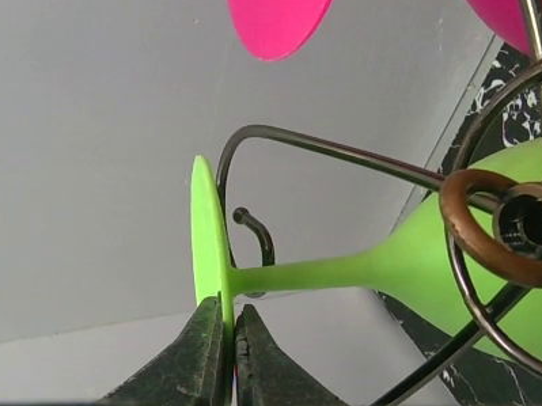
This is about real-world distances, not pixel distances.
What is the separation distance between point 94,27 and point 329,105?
21.6 centimetres

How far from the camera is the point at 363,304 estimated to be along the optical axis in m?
0.675

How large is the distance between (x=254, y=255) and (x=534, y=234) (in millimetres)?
486

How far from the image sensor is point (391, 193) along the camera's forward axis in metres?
0.604

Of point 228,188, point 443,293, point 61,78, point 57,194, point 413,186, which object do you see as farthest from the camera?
point 413,186

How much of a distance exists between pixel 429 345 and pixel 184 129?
13.75 inches

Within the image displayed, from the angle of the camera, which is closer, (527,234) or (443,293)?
(527,234)

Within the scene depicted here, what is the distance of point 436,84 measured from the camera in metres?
0.526

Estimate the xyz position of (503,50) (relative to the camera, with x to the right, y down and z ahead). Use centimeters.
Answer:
(19.8, -12.9, 48.0)

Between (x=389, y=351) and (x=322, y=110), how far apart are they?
0.301m

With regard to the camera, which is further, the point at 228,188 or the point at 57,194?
the point at 228,188

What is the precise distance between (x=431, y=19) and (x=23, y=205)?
0.381 m

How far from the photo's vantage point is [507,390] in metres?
0.490

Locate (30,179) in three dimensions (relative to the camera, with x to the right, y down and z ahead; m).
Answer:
(-0.197, -0.019, 0.426)

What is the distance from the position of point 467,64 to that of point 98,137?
1.111 feet

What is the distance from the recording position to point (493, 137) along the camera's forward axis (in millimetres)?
494

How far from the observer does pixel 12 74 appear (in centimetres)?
37.4

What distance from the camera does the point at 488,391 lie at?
50.9 cm

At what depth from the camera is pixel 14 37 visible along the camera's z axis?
0.361 metres

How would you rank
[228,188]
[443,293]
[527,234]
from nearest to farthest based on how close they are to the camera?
[527,234], [443,293], [228,188]

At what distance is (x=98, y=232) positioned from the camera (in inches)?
19.04

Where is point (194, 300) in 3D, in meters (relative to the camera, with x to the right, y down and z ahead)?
(-0.086, 0.110, 0.589)
